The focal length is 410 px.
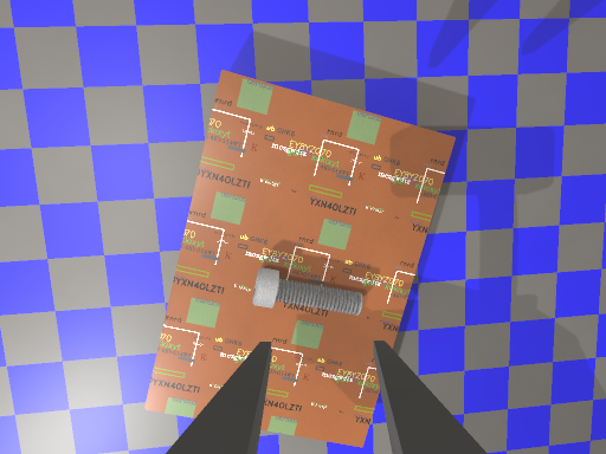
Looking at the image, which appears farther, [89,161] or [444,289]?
[444,289]

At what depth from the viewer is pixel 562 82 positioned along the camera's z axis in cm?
23.5

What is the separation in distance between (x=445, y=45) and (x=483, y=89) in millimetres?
32

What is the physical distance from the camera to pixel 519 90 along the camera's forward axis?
0.764 ft

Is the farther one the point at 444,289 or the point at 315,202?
the point at 444,289

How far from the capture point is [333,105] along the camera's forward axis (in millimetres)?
203

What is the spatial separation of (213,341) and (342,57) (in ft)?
0.537

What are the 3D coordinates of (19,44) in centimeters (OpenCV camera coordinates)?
(-13.9, -9.0, 20.4)

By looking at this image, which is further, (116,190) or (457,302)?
(457,302)

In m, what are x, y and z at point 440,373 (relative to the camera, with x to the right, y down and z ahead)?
(0.084, 0.089, 0.254)

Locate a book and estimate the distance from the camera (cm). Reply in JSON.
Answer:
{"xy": [309, 227], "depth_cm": 21.1}

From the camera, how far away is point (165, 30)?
0.688ft

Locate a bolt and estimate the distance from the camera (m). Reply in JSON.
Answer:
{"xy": [303, 293], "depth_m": 0.202}

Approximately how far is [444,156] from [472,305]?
0.096 metres

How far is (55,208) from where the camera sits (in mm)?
217

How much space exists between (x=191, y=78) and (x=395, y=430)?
0.621 feet

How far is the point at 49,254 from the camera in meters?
0.220

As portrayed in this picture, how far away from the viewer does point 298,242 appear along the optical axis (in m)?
0.211

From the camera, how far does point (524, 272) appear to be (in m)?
0.250
